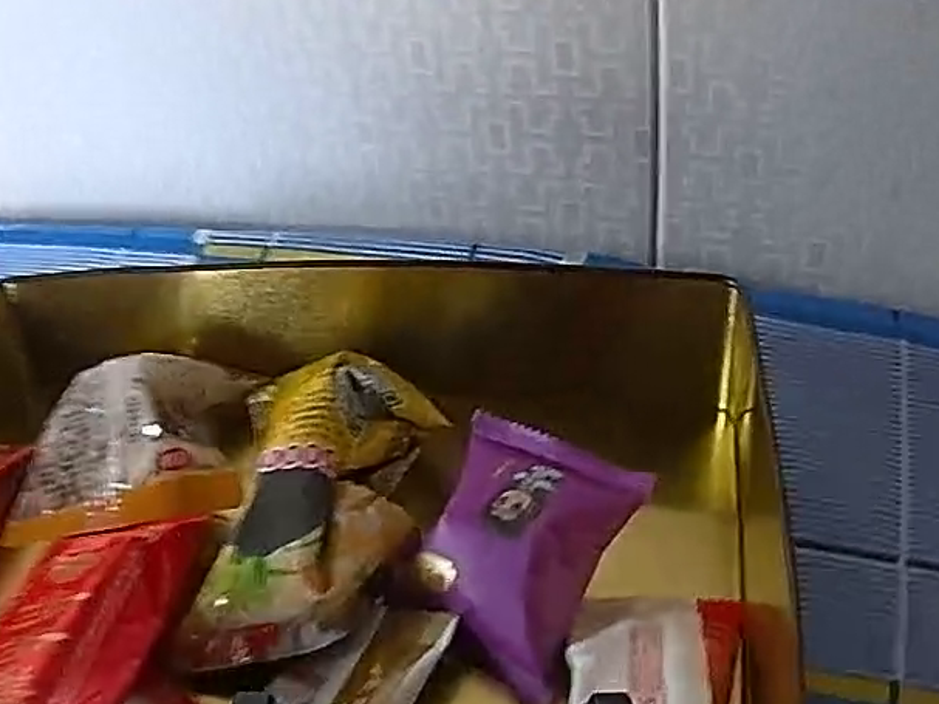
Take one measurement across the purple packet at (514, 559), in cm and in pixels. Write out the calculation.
Real span ≈ 6.1 cm
Opposite edges: (476, 647), (567, 443)
Span in pixels = sqrt((567 - 476)^2 + (647 - 443)^2) = 223 px
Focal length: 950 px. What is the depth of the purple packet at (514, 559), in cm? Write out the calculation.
Distance from the camera = focal length * real span / span in pixels = 950 * 6.1 / 223 = 26.0 cm
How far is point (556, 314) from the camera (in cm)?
31.0
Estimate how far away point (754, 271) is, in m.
0.43
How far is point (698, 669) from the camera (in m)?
0.22
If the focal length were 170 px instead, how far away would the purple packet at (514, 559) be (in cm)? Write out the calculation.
Distance from the camera = focal length * real span / span in pixels = 170 * 6.1 / 223 = 4.7 cm
